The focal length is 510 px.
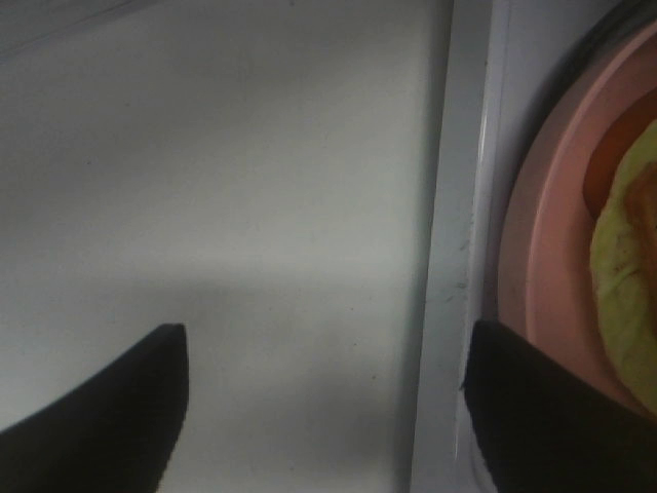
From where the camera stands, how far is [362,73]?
0.765 feet

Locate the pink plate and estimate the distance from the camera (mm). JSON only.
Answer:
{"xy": [544, 267], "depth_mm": 201}

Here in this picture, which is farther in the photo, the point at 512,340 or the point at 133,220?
the point at 133,220

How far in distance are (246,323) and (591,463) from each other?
0.539 feet

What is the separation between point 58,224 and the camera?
0.631ft

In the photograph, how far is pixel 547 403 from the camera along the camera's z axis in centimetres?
8.5

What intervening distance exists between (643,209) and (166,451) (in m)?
0.182

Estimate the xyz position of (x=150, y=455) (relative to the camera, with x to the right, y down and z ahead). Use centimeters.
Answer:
(-3.3, 4.3, 9.6)

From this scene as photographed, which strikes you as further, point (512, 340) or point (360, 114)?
point (360, 114)

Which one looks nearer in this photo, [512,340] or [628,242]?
[512,340]

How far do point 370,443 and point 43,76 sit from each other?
207 millimetres

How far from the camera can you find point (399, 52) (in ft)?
0.783

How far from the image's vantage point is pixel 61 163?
0.631 ft

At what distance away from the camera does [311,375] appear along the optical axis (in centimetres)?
23.1

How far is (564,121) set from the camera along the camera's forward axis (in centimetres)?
18.2

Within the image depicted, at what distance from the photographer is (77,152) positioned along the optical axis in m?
0.194

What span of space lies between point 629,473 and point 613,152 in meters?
0.167

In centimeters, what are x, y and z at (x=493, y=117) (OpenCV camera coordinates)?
(6.6, -4.4, 20.6)

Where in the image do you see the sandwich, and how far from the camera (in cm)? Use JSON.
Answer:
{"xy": [628, 277], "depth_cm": 19.8}
